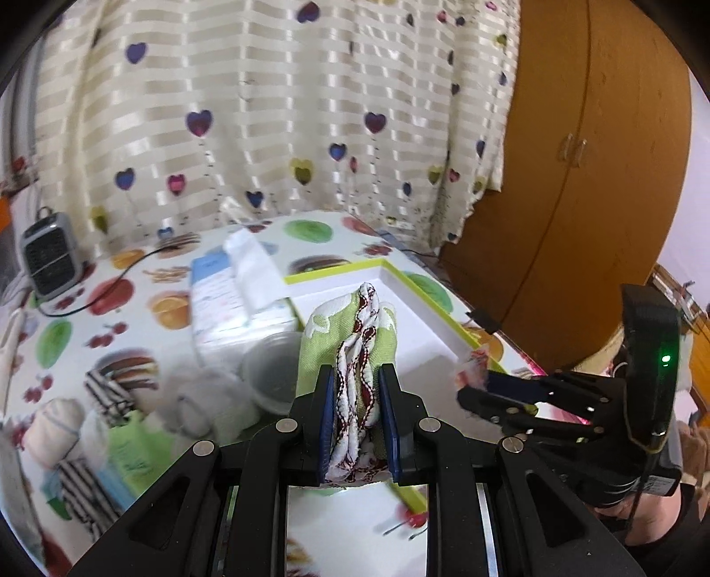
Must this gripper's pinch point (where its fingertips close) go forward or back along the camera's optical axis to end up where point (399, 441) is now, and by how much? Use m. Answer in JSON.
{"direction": "back", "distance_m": 0.057}

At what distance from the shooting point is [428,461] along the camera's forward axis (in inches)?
2.64

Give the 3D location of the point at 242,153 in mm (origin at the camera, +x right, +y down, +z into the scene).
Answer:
(-248, -327, 505)

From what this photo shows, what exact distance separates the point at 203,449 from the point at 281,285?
0.550 feet

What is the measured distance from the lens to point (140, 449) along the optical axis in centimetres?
12.8

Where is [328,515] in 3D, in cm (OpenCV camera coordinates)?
(-1.9, 15.7, 15.5)

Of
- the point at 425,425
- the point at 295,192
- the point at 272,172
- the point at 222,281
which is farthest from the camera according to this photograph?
the point at 295,192

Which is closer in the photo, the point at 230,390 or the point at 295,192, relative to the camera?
the point at 230,390

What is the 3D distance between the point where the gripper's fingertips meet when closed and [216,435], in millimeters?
102

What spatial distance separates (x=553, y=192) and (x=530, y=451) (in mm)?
951

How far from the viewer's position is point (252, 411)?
183mm

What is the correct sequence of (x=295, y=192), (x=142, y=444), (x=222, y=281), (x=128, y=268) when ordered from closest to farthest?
1. (x=142, y=444)
2. (x=222, y=281)
3. (x=128, y=268)
4. (x=295, y=192)

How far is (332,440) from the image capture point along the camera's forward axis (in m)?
0.092

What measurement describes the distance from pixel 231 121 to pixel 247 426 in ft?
1.892

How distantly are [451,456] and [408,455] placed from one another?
13 mm

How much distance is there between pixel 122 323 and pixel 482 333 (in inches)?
18.57

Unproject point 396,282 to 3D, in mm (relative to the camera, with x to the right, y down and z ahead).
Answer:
(57, -25, 367)

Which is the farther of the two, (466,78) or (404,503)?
(466,78)

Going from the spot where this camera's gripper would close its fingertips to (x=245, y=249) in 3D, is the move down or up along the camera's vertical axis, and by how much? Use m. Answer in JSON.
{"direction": "up", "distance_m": 0.088}

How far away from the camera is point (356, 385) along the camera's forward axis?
0.354ft

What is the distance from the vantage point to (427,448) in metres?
0.071

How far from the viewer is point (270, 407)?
168 millimetres

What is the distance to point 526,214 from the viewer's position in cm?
78.4

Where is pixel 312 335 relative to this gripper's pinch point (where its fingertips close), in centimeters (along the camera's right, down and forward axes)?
(-2.1, -1.8, 0.5)

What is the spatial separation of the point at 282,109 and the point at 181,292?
1.505 feet

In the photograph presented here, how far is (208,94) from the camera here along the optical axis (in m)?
0.383

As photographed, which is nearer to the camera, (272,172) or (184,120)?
(184,120)
